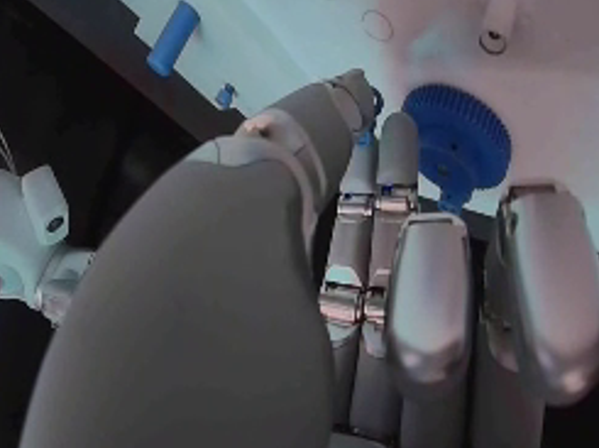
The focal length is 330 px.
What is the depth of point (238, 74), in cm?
23.3
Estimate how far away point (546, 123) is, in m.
0.111
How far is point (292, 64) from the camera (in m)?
0.196
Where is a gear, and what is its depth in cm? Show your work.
Position in the image: (455, 138)
Opposite edges: (419, 86), (488, 186)
Span in pixels = √((488 - 419)² + (186 - 86)²) = 121 px
Actual span ≈ 5.4 cm
Distance from the camera = focal length × actual span / span in pixels = 330 × 5.4 / 121 = 14.7 cm
